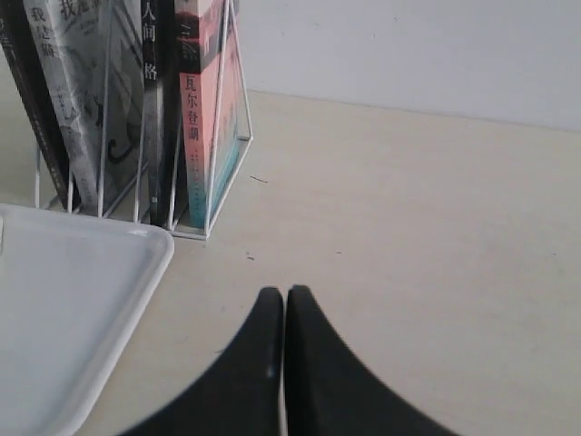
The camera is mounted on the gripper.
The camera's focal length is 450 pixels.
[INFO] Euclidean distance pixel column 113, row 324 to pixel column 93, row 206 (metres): 0.137
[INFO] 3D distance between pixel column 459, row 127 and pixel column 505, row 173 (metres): 0.115
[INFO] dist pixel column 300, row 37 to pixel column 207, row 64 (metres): 0.314
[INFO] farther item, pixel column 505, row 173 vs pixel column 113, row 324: pixel column 505, row 173
